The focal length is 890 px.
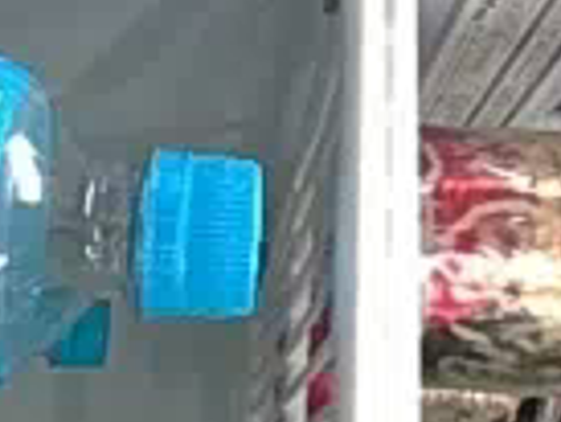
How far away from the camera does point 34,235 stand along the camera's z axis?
0.158m

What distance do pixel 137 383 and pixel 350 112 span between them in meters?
0.360

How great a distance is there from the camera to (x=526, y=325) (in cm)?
20.5

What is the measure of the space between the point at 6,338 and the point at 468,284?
0.102m

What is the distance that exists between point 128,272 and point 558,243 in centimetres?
9.7

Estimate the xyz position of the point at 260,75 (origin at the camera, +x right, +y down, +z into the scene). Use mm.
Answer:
(-8, -50, 330)

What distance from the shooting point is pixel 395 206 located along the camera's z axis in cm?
17.4

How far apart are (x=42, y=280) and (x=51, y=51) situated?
0.576 ft

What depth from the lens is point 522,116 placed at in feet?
1.162

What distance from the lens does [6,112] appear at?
0.153 m

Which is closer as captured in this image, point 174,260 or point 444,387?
point 174,260

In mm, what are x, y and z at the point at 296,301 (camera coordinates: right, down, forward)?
(5, 33, 332)

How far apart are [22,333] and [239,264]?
0.138 ft

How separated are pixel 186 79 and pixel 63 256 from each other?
7.10 inches

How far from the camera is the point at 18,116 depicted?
15.5 centimetres

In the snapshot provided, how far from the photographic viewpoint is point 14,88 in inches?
6.19

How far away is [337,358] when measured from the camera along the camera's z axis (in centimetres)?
16.6

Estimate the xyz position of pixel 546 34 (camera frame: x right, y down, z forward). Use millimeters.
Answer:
(85, -57, 297)

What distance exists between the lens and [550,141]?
0.219 meters
